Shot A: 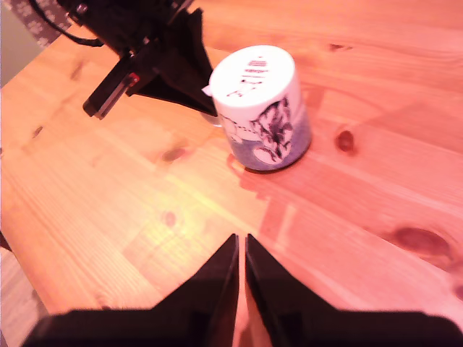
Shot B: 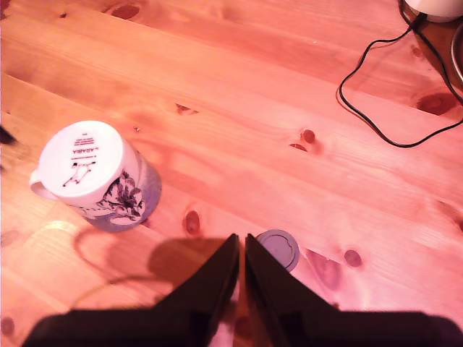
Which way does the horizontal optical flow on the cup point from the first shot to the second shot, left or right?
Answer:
Left.
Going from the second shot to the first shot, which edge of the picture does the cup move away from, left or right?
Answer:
Left.
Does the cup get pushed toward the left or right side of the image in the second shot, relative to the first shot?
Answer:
Left.
